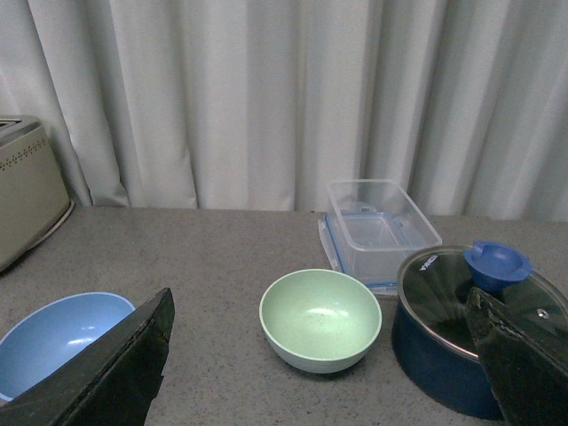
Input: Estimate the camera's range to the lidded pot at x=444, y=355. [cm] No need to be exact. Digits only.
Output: 32
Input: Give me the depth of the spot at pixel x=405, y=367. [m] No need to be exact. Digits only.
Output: 0.38
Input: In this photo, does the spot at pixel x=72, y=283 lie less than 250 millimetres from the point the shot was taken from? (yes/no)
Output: no
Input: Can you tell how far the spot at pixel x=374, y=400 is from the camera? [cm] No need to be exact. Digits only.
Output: 36
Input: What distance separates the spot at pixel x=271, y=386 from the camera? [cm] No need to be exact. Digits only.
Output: 37
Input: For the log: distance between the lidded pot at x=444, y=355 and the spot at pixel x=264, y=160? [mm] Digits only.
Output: 432
